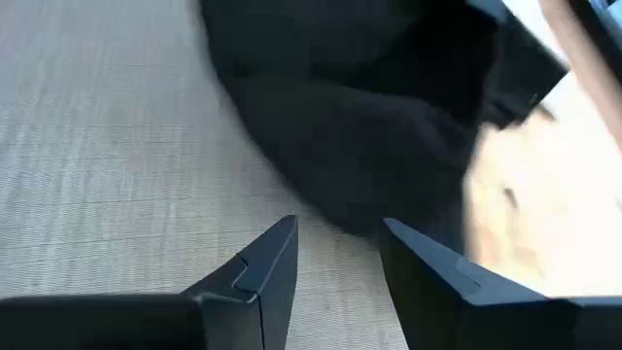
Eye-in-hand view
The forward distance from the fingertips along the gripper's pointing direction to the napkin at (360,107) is 5.4 in.
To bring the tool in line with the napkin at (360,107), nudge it right.
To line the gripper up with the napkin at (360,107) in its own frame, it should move 1.0 in right and 0.9 in up.
